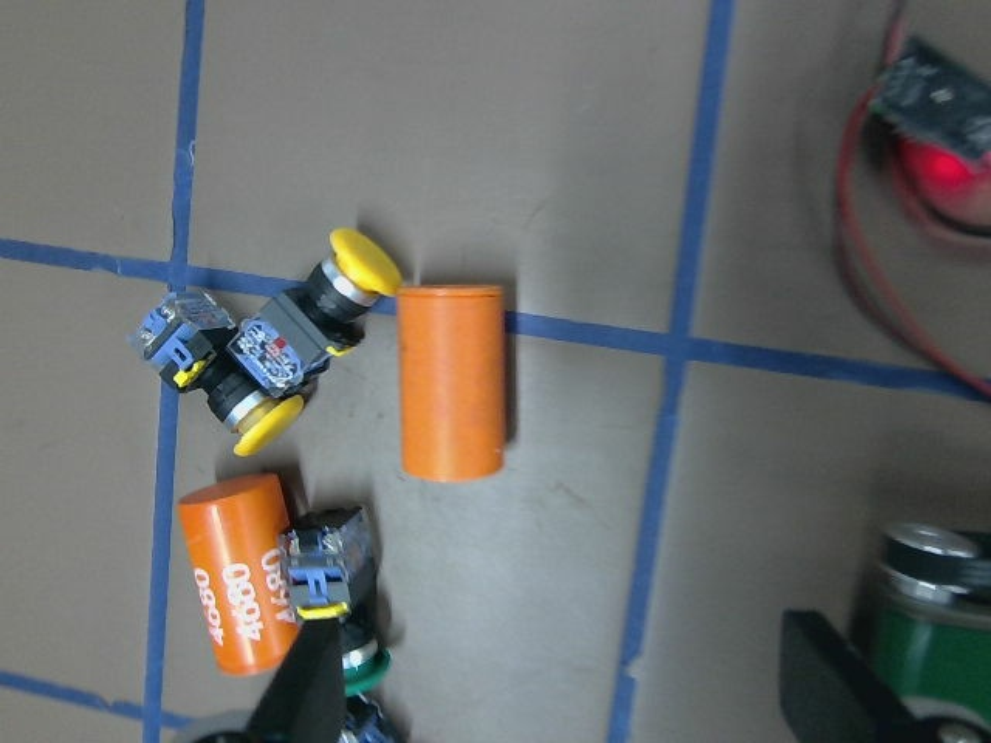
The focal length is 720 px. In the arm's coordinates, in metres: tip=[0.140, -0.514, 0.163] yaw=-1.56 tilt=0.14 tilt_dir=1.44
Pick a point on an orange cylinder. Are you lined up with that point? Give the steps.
Orange cylinder: at (233, 519)
Going straight down, the gripper lands at: (581, 461)
Error right in the image ≈ -0.154 m
Error up in the image ≈ -0.020 m
Image right, in the arm's axes = (cos(yaw), sin(yaw)) = (cos(-1.56), sin(-1.56)) = (0.011, -1.000)
Image up, in the arm's axes = (-sin(yaw), cos(yaw)) = (1.000, 0.011)
Move = error right · image right + error up · image up = -0.154 · (0.011, -1.000) + (-0.020) · (1.000, 0.011) = (-0.022, 0.154) m
Goal = tip + move = (0.140, -0.514) + (-0.022, 0.154) = (0.118, -0.360) m
Distance to move = √((-0.022)² + 0.154²) = 0.156 m
Lined up (within 0.02 m)? 0.156 ≥ 0.02, so no
